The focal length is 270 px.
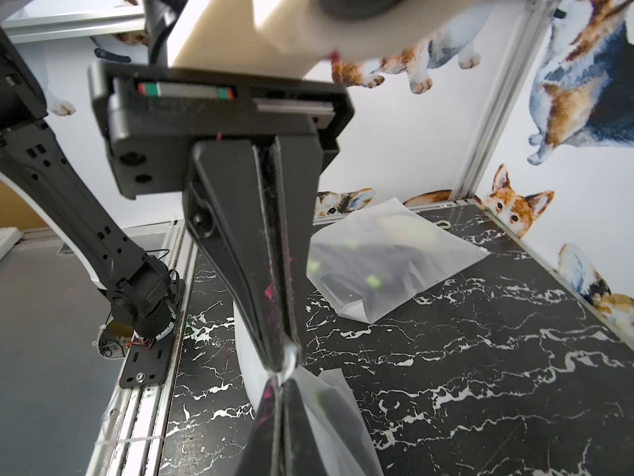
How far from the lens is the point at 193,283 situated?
534 mm

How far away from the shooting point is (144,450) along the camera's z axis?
1.080 feet

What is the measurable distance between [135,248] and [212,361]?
208mm

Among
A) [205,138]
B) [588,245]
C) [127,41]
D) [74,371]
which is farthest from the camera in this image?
[588,245]

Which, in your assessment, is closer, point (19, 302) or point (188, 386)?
point (188, 386)

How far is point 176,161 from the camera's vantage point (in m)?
0.09

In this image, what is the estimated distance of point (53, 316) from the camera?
0.46 meters

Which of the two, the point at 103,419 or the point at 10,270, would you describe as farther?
the point at 10,270

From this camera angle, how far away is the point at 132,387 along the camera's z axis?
1.238 feet

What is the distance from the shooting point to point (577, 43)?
52.4 centimetres

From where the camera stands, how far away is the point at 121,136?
0.235 ft

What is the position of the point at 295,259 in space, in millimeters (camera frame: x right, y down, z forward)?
(-9, 8, 100)

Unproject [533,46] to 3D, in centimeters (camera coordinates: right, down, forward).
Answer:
(41.8, -35.0, 58.5)

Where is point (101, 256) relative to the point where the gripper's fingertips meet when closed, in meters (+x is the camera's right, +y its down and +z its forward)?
(-0.275, -0.029, 0.226)

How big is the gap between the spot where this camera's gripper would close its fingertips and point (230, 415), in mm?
347

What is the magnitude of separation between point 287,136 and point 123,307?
382mm

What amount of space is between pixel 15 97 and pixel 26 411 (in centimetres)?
42.0

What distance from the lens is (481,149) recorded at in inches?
28.22

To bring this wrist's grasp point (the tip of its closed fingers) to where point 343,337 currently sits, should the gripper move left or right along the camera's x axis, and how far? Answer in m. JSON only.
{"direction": "right", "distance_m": 0.053}

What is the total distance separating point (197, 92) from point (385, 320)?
0.46 metres

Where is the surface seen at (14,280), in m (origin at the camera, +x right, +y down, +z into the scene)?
(-0.693, 0.091, 0.525)

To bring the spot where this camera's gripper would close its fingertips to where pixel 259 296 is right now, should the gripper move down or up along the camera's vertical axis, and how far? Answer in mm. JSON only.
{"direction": "up", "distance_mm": 33}

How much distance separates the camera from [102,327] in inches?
17.27

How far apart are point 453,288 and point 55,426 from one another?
68.6cm

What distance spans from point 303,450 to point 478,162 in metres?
0.82

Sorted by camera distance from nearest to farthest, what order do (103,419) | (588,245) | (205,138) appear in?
(205,138) → (103,419) → (588,245)
